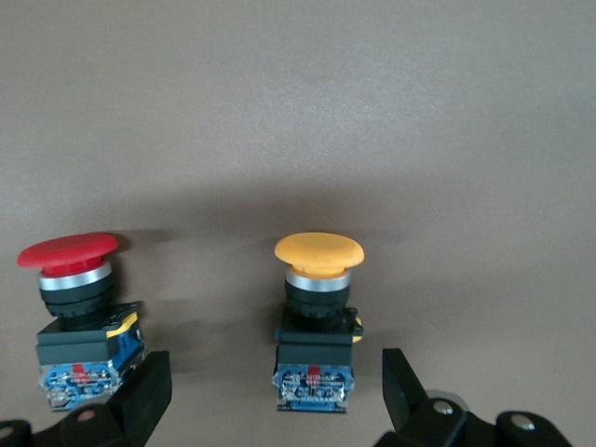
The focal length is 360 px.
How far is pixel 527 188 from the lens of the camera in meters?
0.17

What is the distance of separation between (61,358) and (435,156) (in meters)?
0.20

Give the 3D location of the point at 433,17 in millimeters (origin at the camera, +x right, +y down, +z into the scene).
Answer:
(60, -93, 160)

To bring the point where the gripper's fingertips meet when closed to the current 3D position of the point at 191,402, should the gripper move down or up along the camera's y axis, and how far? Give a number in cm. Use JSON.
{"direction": "down", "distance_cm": 3.6}

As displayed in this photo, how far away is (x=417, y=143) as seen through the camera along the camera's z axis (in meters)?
0.17

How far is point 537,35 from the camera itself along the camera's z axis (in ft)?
0.53

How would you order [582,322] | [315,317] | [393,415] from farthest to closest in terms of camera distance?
1. [582,322]
2. [315,317]
3. [393,415]

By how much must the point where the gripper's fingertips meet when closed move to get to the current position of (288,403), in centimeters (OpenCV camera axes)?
(0.5, 2.4, 0.4)

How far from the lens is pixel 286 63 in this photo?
164 millimetres

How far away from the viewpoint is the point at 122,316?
0.17 m

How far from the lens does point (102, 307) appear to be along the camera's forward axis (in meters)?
0.17

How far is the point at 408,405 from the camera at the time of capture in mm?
113

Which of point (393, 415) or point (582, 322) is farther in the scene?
point (582, 322)

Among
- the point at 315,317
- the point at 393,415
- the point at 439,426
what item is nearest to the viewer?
the point at 439,426

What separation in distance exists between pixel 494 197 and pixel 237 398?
0.550ft

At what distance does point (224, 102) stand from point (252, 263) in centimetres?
7.8

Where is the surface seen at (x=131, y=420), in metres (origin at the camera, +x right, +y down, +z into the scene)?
(-0.054, 0.063, 0.115)

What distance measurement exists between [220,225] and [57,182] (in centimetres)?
8.2

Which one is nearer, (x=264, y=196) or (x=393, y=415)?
(x=393, y=415)

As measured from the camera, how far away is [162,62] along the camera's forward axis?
0.17 metres

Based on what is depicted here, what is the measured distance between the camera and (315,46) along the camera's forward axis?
0.16 m

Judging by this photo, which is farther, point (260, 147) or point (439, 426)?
point (260, 147)

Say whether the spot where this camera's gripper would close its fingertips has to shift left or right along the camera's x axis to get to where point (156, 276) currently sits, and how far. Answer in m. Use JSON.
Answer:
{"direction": "left", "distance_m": 0.062}

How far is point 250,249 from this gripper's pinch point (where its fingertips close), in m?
0.05

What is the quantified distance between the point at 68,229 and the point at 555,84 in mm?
243

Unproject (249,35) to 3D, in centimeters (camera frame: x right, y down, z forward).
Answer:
(-2.3, -8.6, 16.2)

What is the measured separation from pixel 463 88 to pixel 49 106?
7.62 inches
